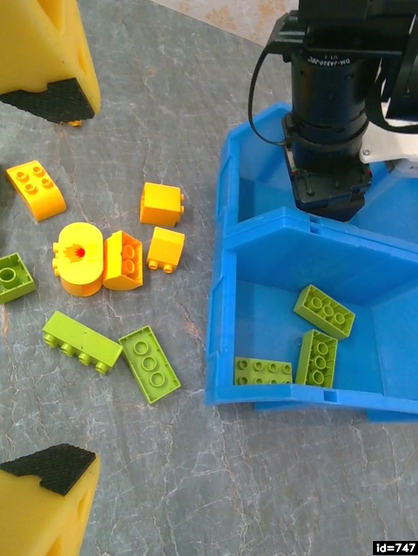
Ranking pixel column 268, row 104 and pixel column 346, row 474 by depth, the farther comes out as pixel column 268, row 104.
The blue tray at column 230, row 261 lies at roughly 327 mm from the camera.
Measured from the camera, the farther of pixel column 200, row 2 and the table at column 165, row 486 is pixel column 200, row 2.
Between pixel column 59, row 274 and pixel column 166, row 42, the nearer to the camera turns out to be pixel column 59, row 274.
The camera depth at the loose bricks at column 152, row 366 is 311 mm.
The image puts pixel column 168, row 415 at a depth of 307 mm.
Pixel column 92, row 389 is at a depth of 294 mm.
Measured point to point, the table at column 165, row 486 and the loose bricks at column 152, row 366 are 100 mm apart.
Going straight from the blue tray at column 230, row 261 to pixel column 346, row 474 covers 244 mm.
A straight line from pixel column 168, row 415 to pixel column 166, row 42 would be 533 mm long.
